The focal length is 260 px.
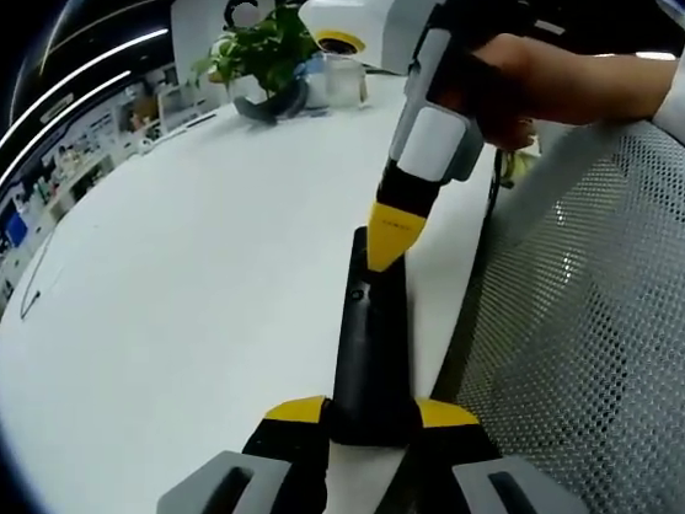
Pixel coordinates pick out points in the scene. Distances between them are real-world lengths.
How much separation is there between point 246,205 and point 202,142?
41.6 centimetres

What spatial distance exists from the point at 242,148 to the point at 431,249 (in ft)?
1.266

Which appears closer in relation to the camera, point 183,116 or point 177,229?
point 177,229

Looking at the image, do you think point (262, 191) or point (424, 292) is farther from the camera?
point (262, 191)

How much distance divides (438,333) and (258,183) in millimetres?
263

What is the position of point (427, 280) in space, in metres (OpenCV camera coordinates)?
(0.058, 0.016, 0.171)

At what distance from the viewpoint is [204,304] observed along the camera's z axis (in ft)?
0.580

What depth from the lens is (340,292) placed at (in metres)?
0.173

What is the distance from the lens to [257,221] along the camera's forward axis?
24.2 centimetres

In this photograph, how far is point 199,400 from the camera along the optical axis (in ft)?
0.408

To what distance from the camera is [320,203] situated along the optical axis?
0.824 feet

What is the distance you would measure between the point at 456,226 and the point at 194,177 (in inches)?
15.08

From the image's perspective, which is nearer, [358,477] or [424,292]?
[358,477]

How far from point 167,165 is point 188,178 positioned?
0.179 m

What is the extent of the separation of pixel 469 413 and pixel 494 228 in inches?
6.68

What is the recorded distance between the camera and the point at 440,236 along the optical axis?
0.201 m

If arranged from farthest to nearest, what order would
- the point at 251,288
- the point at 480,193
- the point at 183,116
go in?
the point at 183,116 > the point at 480,193 > the point at 251,288

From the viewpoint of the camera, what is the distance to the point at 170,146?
587 mm

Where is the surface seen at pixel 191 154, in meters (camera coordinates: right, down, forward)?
(-0.335, -0.223, 0.467)

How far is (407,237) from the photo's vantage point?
5.18 inches

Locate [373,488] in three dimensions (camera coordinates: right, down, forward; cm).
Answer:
(1.0, 10.8, 8.6)

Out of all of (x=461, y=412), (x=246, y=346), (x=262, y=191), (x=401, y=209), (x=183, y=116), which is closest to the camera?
(x=461, y=412)

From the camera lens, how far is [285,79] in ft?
1.635
